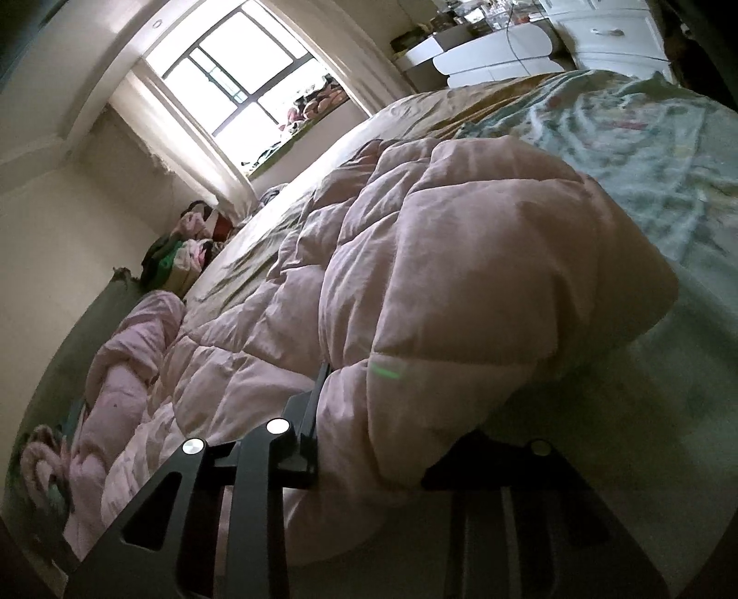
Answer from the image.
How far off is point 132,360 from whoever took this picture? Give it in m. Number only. 0.77
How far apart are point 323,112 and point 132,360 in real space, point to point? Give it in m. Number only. 2.39
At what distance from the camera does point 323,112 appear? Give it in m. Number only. 2.10
